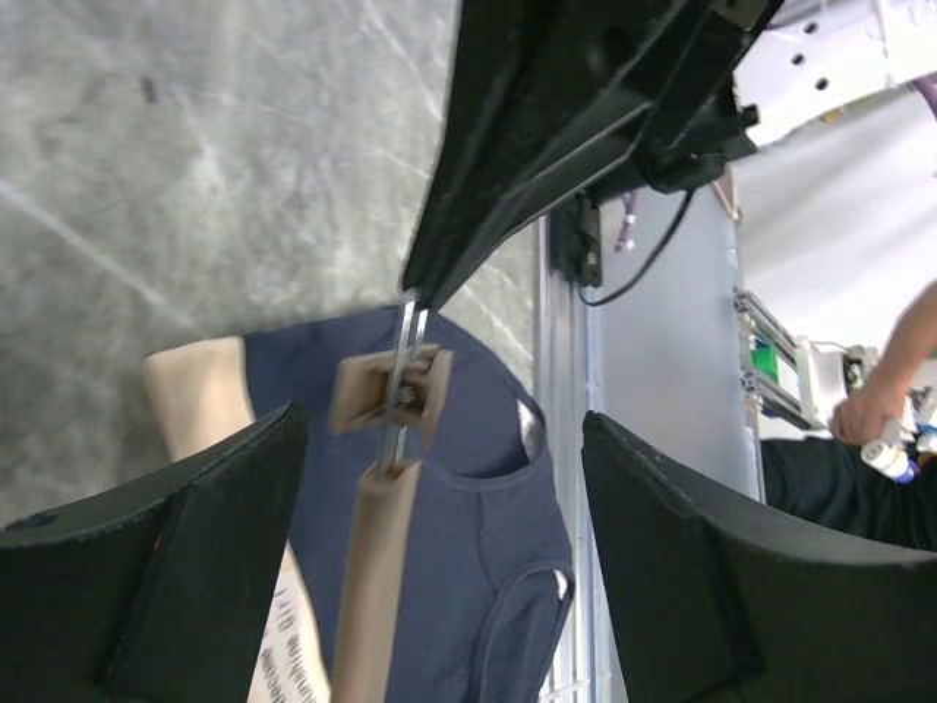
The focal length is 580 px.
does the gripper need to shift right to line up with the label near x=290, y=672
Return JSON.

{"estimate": false}

